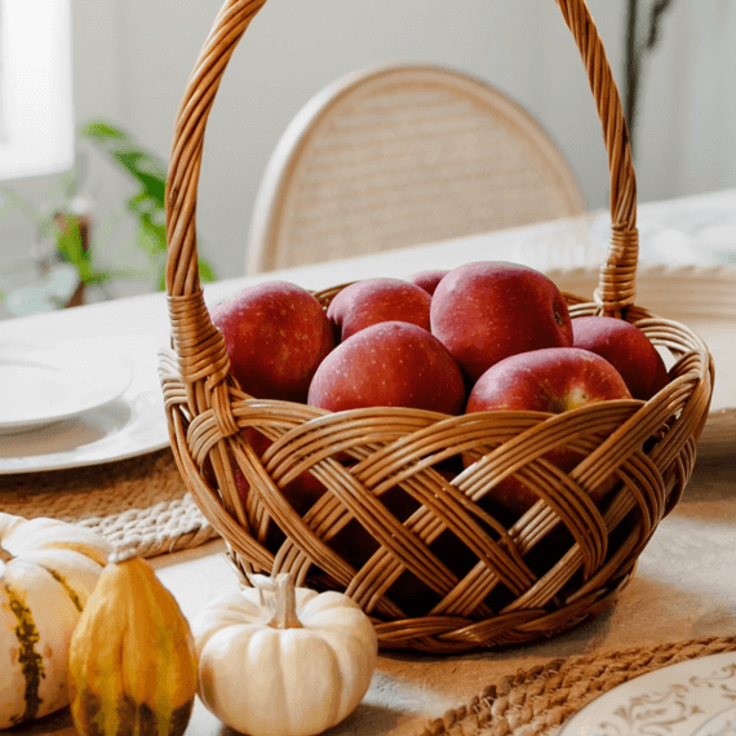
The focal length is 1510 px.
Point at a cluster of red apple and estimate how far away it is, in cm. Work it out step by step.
Position in the image: (433, 371)
Edges: (231, 367), (665, 378)
Apparent span = sqrt((665 - 231)**2 + (378 - 367)**2) = 434 px
Actual span ~ 23.4 cm
Distance from the camera = focal length * actual span / apparent span = 1510 * 23.4 / 434 = 81.4 cm
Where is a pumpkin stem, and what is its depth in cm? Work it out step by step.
Position in the image: (279, 599)
Edges: (270, 579), (291, 628)
Apparent span = sqrt((291 - 270)**2 + (628 - 579)**2) = 53 px
Actual span ~ 2.4 cm
Distance from the camera = focal length * actual span / apparent span = 1510 * 2.4 / 53 = 68.4 cm
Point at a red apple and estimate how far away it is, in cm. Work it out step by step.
Position in the image: (545, 395)
Edges: (490, 501), (576, 347)
Apparent span = sqrt((576 - 490)**2 + (501 - 347)**2) = 176 px
Actual span ~ 8.9 cm
Distance from the camera = focal length * actual span / apparent span = 1510 * 8.9 / 176 = 76.4 cm
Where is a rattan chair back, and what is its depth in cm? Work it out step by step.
Position in the image: (404, 168)
Edges: (257, 196), (552, 142)
Apparent span = sqrt((552 - 257)**2 + (196 - 142)**2) = 300 px
Actual span ~ 41.2 cm
Distance from the camera = focal length * actual span / apparent span = 1510 * 41.2 / 300 = 207.4 cm
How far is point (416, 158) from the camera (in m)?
2.114
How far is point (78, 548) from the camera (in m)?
0.738
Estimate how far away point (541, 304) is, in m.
0.824
